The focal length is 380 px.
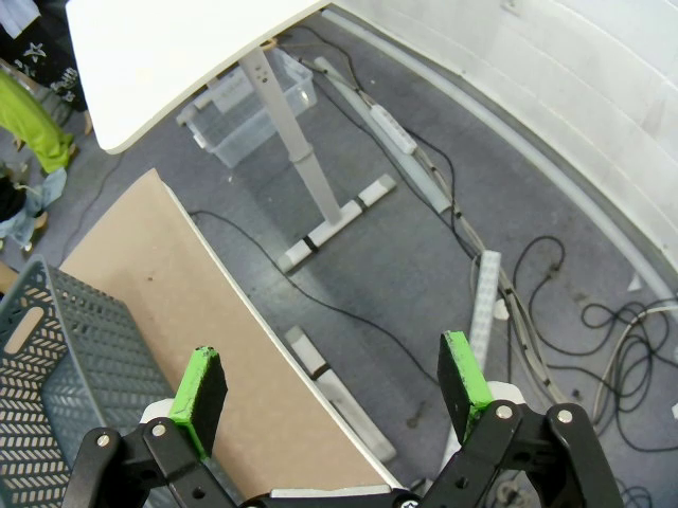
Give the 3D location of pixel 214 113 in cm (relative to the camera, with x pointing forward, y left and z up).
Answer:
(166.8, 58.7, 70.8)

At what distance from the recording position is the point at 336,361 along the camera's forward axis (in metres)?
1.233

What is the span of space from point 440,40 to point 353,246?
88.3 cm

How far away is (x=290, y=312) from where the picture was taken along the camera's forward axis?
4.319 ft

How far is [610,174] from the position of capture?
1.010 meters

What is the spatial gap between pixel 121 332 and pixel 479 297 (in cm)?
104.9

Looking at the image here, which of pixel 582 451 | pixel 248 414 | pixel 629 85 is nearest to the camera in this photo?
pixel 582 451

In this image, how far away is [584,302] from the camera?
1.087m

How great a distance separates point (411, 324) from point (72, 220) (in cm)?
178.3

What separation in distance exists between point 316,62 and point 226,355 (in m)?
1.667

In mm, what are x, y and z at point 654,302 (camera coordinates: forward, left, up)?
(1008, -1086, -132)

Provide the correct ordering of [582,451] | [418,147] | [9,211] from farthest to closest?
1. [9,211]
2. [418,147]
3. [582,451]

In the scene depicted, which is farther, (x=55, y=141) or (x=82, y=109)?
(x=82, y=109)

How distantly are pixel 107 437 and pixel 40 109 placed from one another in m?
2.400

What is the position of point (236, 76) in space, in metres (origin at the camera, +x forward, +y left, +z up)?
(1.581, 0.466, 0.854)

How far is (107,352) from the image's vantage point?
0.285 m

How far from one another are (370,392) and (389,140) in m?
0.919

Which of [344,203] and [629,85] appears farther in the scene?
[344,203]

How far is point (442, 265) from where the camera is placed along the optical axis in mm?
1248

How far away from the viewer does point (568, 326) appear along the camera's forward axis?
1.079 meters

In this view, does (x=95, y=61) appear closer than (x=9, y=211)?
Yes

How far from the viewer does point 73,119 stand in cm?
205.2

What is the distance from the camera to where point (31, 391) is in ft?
1.191
